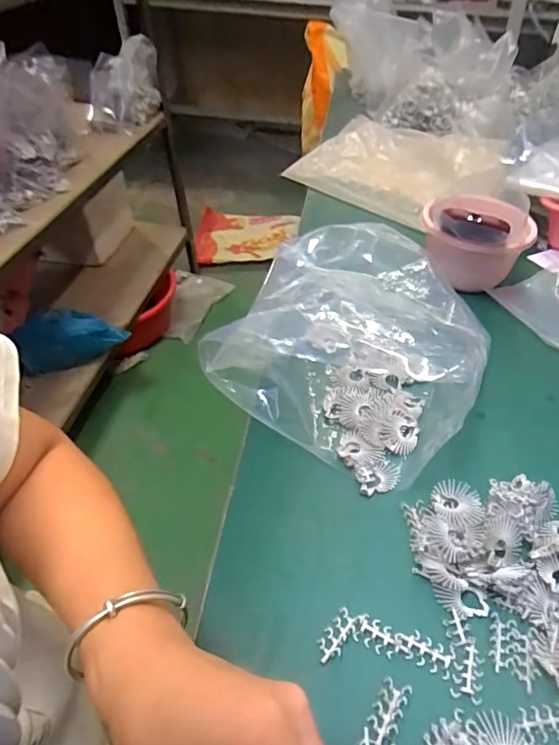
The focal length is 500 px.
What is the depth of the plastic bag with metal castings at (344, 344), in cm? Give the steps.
Edges: (270, 266), (460, 430)
Real size: about 27.0 cm
Apparent size = sqrt((460 - 270)^2 + (430 - 266)^2) = 251 px
Depth = focal length * real size / apparent size = 500 * 27.0 / 251 = 53.8 cm
